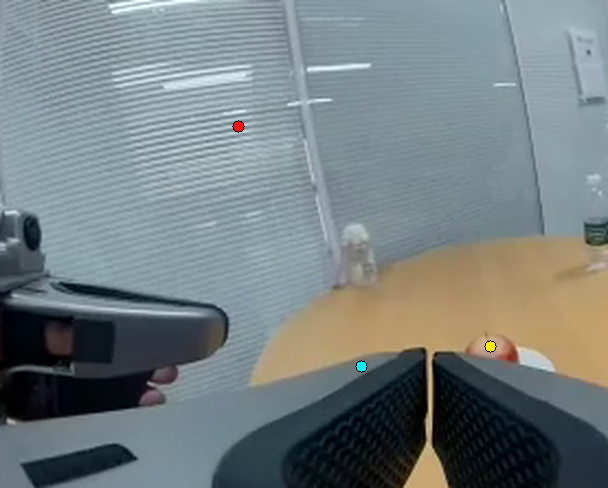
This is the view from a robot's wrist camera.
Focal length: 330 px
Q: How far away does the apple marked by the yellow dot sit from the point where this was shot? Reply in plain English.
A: Relative to the camera, the apple marked by the yellow dot sits at a depth of 397 millimeters.
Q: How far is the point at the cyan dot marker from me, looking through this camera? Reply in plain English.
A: The point at the cyan dot marker is at a depth of 106 millimeters.
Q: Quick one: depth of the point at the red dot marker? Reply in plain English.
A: The distance from the camera to the point at the red dot marker comes out to 1096 millimeters.
